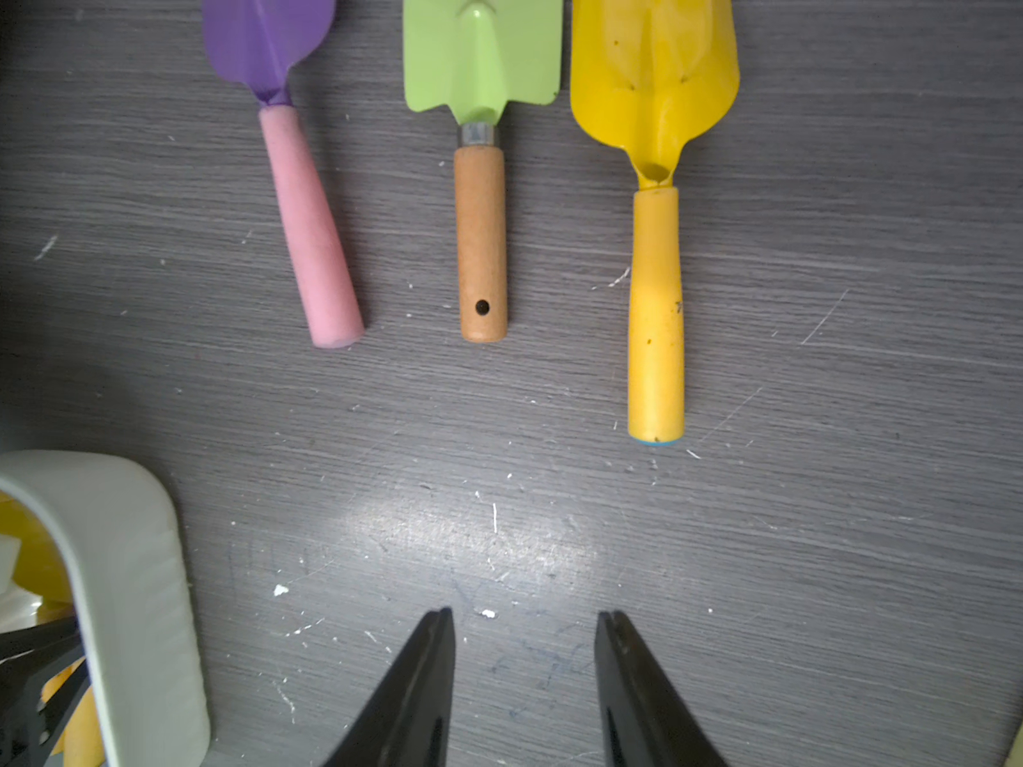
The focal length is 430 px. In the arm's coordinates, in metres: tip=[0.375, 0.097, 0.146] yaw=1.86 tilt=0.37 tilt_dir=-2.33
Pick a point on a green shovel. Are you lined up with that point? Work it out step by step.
Green shovel: at (480, 199)
Going straight down, the gripper lands at: (590, 451)
Error right in the image ~ -0.049 m
Error up in the image ~ 0.113 m
Image right, in the arm's axes = (cos(yaw), sin(yaw)) = (cos(1.86), sin(1.86)) = (-0.285, 0.958)
Image up, in the arm's axes = (-sin(yaw), cos(yaw)) = (-0.958, -0.285)
Move = error right * image right + error up * image up = -0.049 * (-0.285, 0.958) + 0.113 * (-0.958, -0.285) = (-0.094, -0.079) m
Target = tip + move = (0.375, 0.097) + (-0.094, -0.079) = (0.281, 0.018) m
Distance to move = sqrt((-0.094)**2 + (-0.079)**2) = 0.123 m
Lined up (within 0.02 m)? 0.123 >= 0.02, so no
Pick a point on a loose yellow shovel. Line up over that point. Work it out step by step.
Loose yellow shovel: at (655, 299)
Going straight down, the gripper lands at: (590, 451)
Error right in the image ~ 0.028 m
Error up in the image ~ 0.072 m
Image right, in the arm's axes = (cos(yaw), sin(yaw)) = (cos(1.86), sin(1.86)) = (-0.285, 0.958)
Image up, in the arm's axes = (-sin(yaw), cos(yaw)) = (-0.958, -0.285)
Move = error right * image right + error up * image up = 0.028 * (-0.285, 0.958) + 0.072 * (-0.958, -0.285) = (-0.077, 0.006) m
Target = tip + move = (0.375, 0.097) + (-0.077, 0.006) = (0.298, 0.103) m
Distance to move = sqrt((-0.077)**2 + 0.006**2) = 0.077 m
Lined up before the move (within 0.02 m)? 0.077 >= 0.02, so no
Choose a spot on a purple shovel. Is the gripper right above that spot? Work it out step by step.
Purple shovel: at (303, 199)
Going straight down, the gripper lands at: (590, 451)
Error right in the image ~ -0.133 m
Error up in the image ~ 0.115 m
Image right, in the arm's axes = (cos(yaw), sin(yaw)) = (cos(1.86), sin(1.86)) = (-0.285, 0.958)
Image up, in the arm's axes = (-sin(yaw), cos(yaw)) = (-0.958, -0.285)
Move = error right * image right + error up * image up = -0.133 * (-0.285, 0.958) + 0.115 * (-0.958, -0.285) = (-0.072, -0.160) m
Target = tip + move = (0.375, 0.097) + (-0.072, -0.160) = (0.303, -0.063) m
Distance to move = sqrt((-0.072)**2 + (-0.160)**2) = 0.175 m
Lined up (within 0.02 m)? 0.175 >= 0.02, so no
